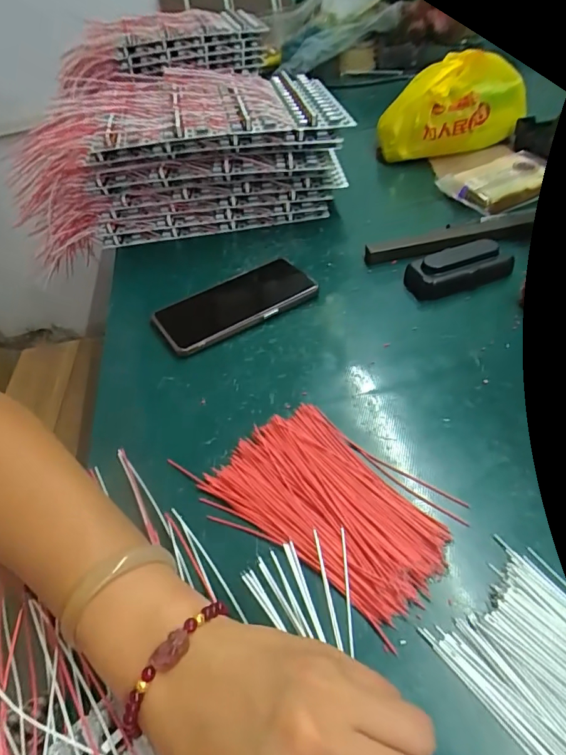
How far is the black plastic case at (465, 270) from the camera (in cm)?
47.1
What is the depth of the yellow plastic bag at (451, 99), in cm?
65.5
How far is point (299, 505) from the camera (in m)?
0.31
